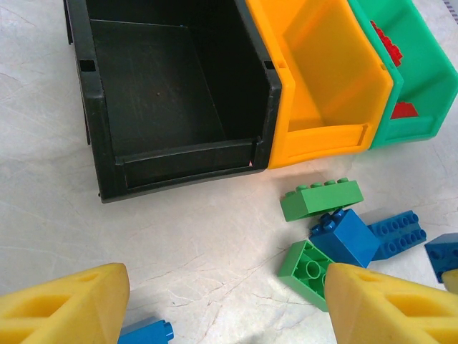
Please say whether the black bin near (179, 154) lies to the right of the robot's hand. No
Vertically, in the gripper's view, how far is the small blue brick near (147, 333) from the jaws' center line? Report lengths in meters. Reply in plain English. To bring the jaws onto the small blue brick near (147, 333) vertically in the wrist view, the gripper should travel 0.079 meters down.
How far are the tips of the gripper jaws from the green bin near (422, 79)? Report lengths in meters. Reply in plain English. The distance separating the green bin near (422, 79) from the fingertips is 0.352 meters.
How far is the orange bin near (325, 136) from the end effector fingertips? Report lengths in meters. Reply in plain English. Straight-line range from the fingertips to the orange bin near (325, 136): 0.178 meters.
Along the gripper's pointing direction, how far is the fingertip plane from the black bin near (179, 154)? Report lengths in meters. Reply in plain English. In the gripper's forward direction, the gap from the tips to the black bin near (179, 154) measures 0.097 meters.
In the left-right direction, how far is the small blue brick near (147, 333) from the fingers? Report lengths in meters. Reply in plain English. The lateral move that lines the hand up with the small blue brick near (147, 333) is 0.045 meters left.
